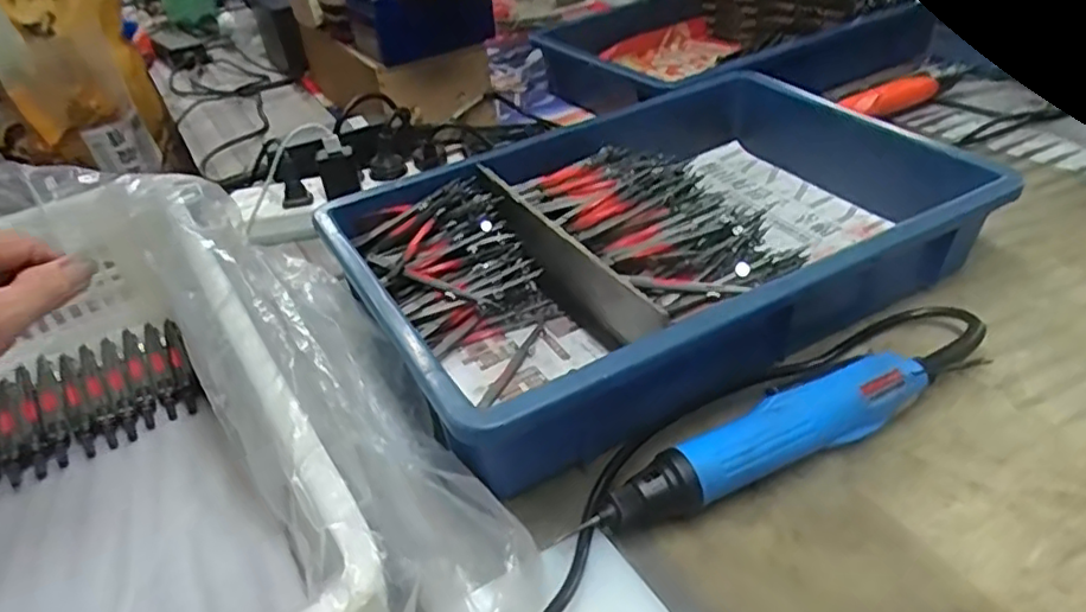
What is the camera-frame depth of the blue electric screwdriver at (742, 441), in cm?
39.1
